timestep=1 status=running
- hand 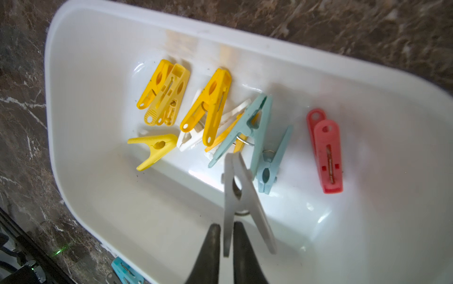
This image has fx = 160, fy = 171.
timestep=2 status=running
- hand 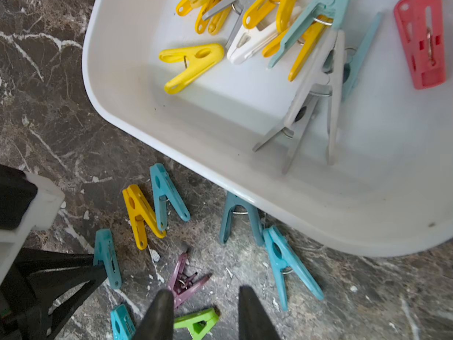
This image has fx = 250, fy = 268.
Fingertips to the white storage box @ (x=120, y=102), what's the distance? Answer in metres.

Estimated at 0.154 m.

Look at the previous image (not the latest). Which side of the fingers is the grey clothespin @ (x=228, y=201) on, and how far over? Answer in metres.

It's 0.001 m to the right.

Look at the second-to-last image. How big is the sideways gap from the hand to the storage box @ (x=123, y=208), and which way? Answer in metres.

My estimate is 0.104 m to the left.

